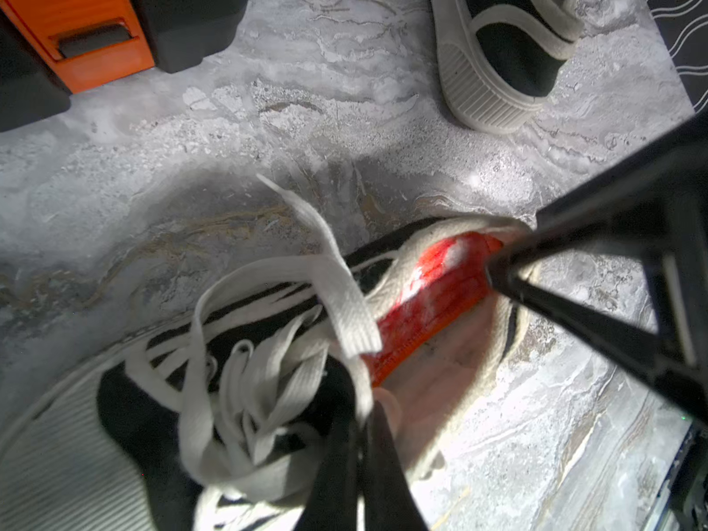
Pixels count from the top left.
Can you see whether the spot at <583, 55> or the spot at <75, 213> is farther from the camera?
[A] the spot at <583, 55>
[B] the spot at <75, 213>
A
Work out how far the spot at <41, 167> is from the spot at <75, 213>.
0.024m
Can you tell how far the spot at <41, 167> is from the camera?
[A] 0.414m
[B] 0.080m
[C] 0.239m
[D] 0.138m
D
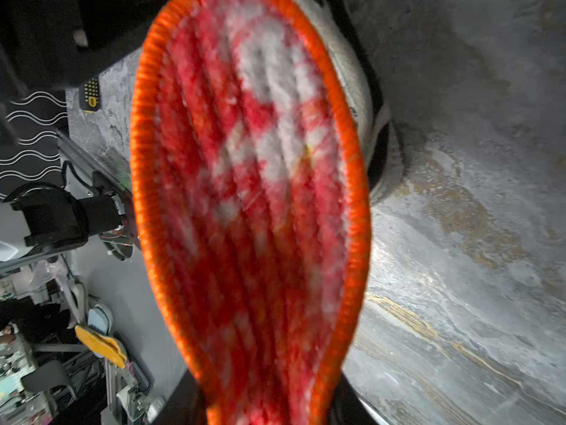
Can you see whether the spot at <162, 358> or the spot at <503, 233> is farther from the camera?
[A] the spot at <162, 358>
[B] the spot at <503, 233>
A
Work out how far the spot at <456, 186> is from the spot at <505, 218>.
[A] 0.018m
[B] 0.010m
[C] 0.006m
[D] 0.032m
D
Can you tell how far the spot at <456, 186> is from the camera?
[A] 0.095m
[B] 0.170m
B
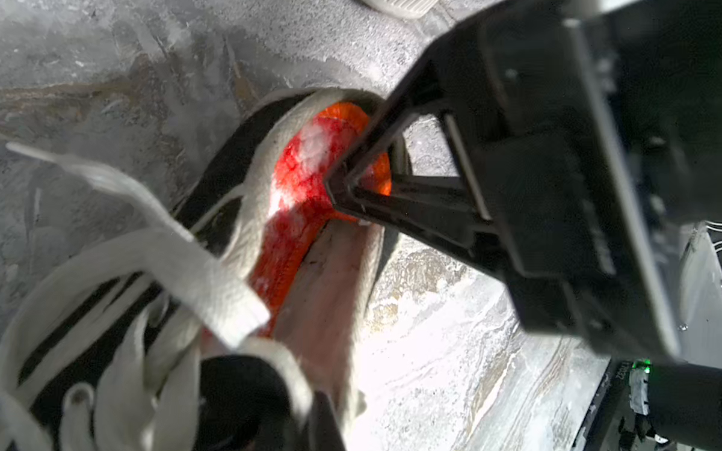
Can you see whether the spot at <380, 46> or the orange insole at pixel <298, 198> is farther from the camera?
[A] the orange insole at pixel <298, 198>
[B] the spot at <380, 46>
B
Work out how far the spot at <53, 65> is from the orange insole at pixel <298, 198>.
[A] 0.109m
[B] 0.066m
A
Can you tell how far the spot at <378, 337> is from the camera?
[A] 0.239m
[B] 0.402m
A
